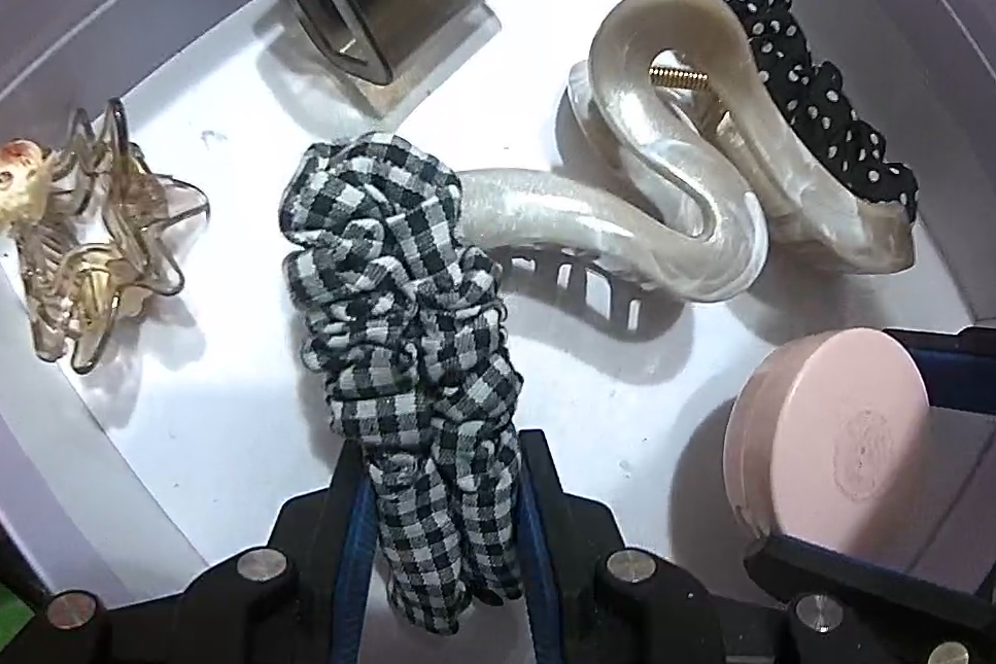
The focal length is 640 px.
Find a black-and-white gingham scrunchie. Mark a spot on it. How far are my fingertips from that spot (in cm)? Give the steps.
Where the fingertips would meet: at (434, 442), depth ≈ 13.1 cm
Black-and-white gingham scrunchie: at (411, 349), depth ≈ 10.4 cm
Forward = object depth - fingertip depth = 10.4 - 13.1 = -2.7 cm
Right of the fingertips ≈ -0.4 cm
Down from the fingertips ≈ -2.3 cm
Straight-line distance = √(forward² + right² + down²) = √((-2.7)² + (-0.4)² + (-2.3)²) = 3.6 cm
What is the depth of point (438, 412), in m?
0.106
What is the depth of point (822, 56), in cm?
14.9
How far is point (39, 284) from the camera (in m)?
0.106
